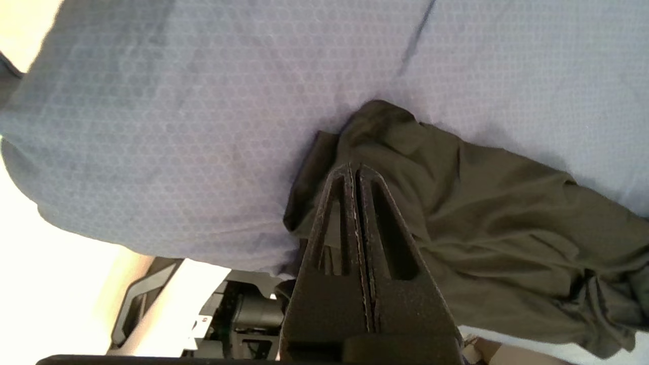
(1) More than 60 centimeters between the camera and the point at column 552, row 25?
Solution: No
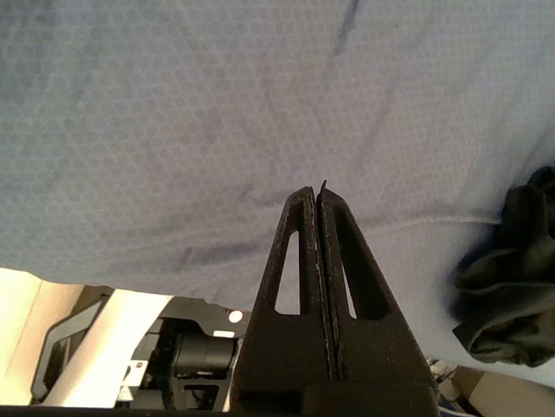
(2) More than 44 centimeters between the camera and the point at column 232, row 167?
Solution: No
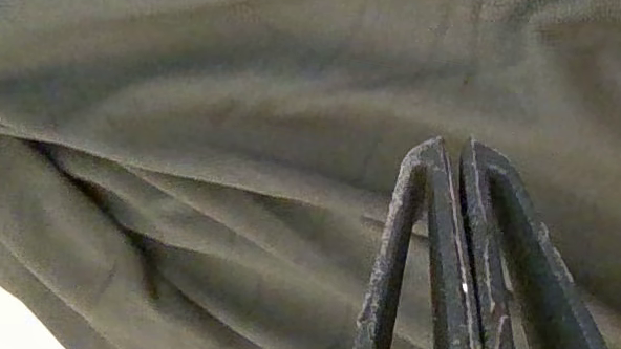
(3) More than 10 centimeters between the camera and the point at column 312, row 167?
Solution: Yes
